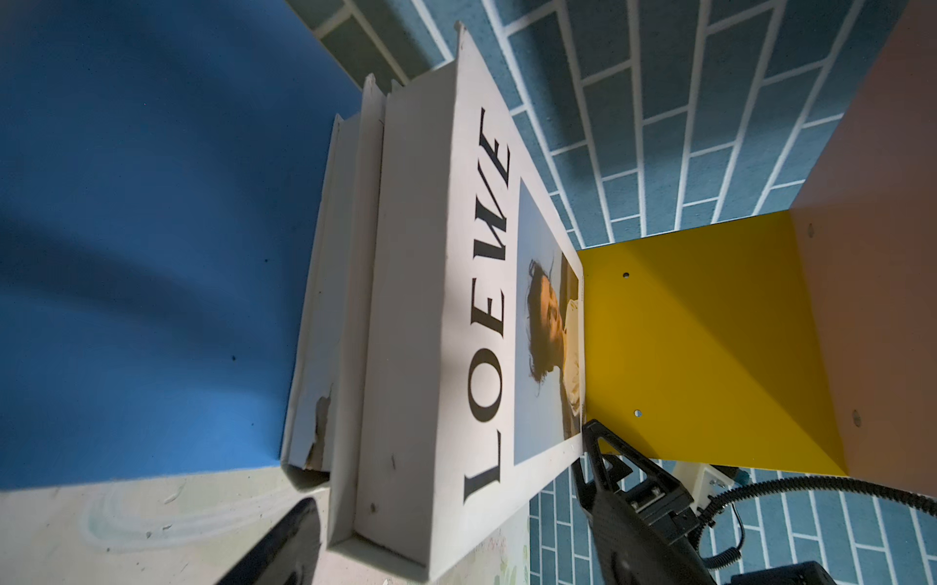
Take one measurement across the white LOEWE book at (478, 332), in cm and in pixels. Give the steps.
Real size ≈ 18.3 cm
Edges: (461, 557), (498, 92)
Apparent size = sqrt((498 - 461)^2 + (557 - 92)^2) = 466 px
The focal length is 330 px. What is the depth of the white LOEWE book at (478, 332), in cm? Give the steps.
Depth = focal length * real size / apparent size = 330 * 18.3 / 466 = 13.0 cm
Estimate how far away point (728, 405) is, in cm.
27.2
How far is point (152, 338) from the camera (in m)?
0.108
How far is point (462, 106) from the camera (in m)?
0.128
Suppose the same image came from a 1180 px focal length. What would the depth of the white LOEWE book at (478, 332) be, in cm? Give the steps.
Depth = focal length * real size / apparent size = 1180 * 18.3 / 466 = 46.3 cm
